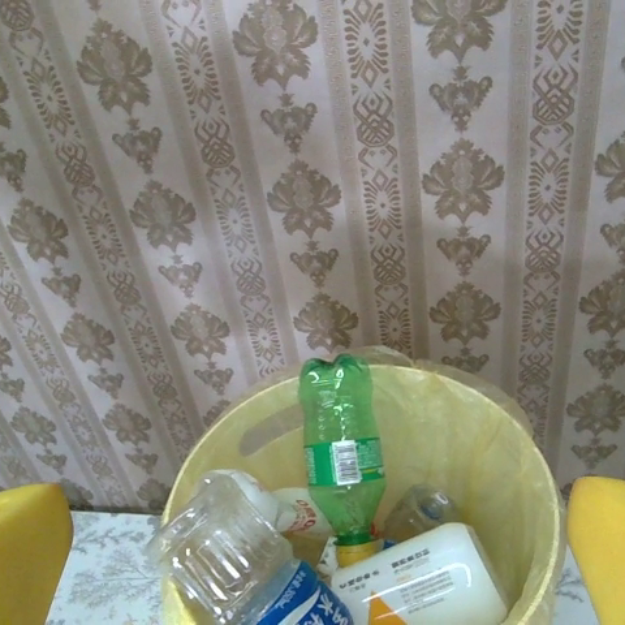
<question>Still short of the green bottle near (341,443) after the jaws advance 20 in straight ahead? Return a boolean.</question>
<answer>False</answer>
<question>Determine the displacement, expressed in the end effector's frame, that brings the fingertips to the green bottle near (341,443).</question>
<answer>23 mm to the right / 180 mm down / 236 mm forward</answer>
